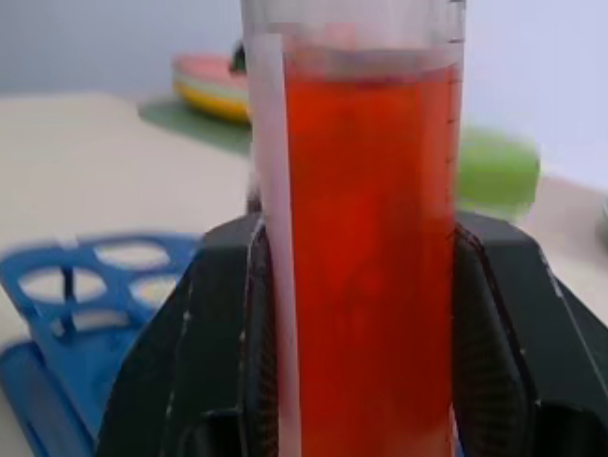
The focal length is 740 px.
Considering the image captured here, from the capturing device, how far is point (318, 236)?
3.31 inches

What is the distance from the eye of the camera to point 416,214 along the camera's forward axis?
8.3cm

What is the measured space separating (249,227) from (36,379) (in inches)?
7.40

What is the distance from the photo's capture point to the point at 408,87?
0.080 m

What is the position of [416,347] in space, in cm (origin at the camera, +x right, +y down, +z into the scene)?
(1.3, 1.4, 8.9)

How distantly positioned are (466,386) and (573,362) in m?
0.019

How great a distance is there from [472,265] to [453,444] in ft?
0.093

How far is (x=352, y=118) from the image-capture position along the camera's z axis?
0.261ft

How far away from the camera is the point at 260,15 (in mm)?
81

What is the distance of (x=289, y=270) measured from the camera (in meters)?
0.087

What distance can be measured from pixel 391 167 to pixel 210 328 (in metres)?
0.026

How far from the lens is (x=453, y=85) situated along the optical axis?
0.276 ft

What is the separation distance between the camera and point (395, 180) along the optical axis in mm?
81

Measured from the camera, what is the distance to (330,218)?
0.083 metres

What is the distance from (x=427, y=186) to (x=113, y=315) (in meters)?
0.189

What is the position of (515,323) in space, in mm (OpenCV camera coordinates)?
(21, 9, 73)

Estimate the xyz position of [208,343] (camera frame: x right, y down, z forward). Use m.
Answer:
(-0.009, 0.011, 0.071)
